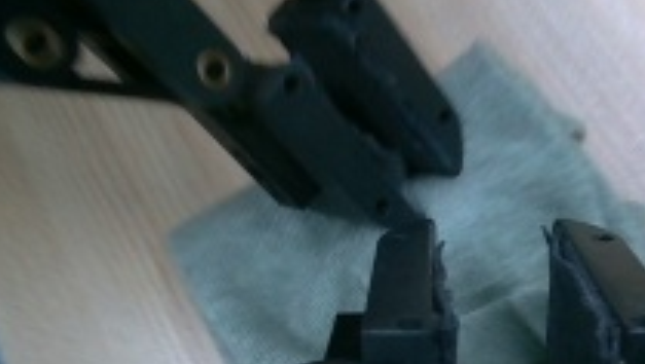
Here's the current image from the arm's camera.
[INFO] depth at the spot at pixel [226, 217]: 15.2 centimeters
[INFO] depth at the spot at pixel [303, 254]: 13.0 centimeters
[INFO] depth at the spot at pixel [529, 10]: 15.8 centimeters
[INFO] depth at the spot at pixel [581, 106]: 14.4 centimeters
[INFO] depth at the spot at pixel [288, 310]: 12.7 centimeters
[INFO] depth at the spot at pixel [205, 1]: 18.5 centimeters
